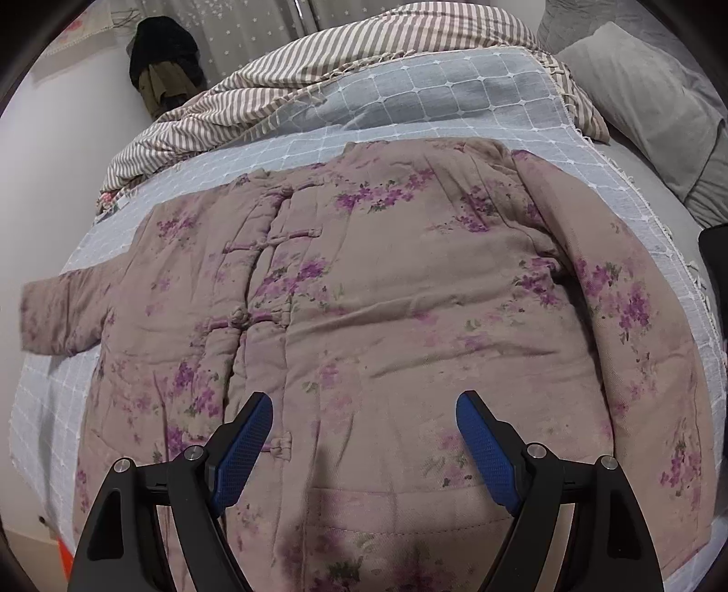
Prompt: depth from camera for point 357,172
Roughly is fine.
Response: Approximately 32 centimeters.

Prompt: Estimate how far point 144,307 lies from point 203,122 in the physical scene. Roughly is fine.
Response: It comes to 64 centimeters.

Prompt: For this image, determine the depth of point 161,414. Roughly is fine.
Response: Close to 19 centimeters.

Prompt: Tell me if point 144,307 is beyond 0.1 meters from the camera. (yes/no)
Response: yes

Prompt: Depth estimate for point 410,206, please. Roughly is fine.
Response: Close to 26 centimeters.

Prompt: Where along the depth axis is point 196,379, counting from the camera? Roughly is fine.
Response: The depth is 20 centimeters.

